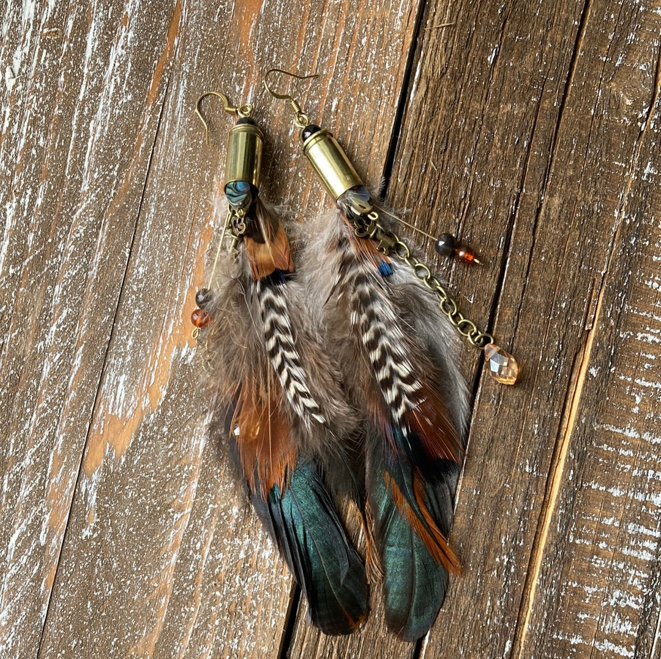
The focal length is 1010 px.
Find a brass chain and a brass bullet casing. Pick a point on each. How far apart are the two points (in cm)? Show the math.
Brass chain: pixel (423, 276), depth ≈ 29.7 cm
Brass bullet casing: pixel (330, 163), depth ≈ 29.6 cm
Offset in the image plane ≈ 4.3 cm
Depth offset = 29.7 - 29.6 = 0.1 cm
Straight-line distance = sqrt(offset in the image plane^2 + depth offset^2) = sqrt(4.3^2 + 0.1^2) = 4.3 cm
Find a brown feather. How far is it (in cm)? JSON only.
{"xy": [263, 439], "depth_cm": 29.3}
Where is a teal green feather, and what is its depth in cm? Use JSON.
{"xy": [406, 544], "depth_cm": 28.7}
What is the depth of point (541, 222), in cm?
29.8
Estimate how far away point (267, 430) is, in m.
0.29
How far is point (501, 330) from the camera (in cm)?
29.6
